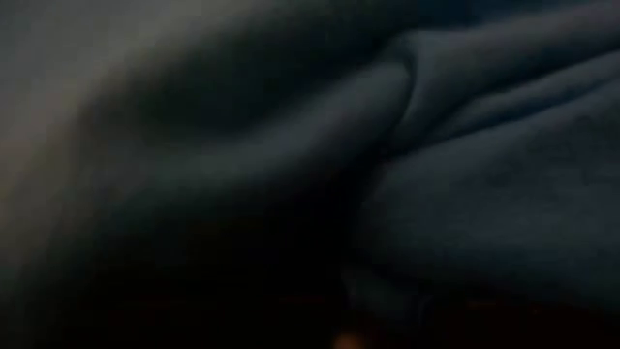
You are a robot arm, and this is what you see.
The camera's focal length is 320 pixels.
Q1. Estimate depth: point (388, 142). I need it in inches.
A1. 2.7 in.

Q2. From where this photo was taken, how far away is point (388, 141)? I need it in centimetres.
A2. 6.9 cm.

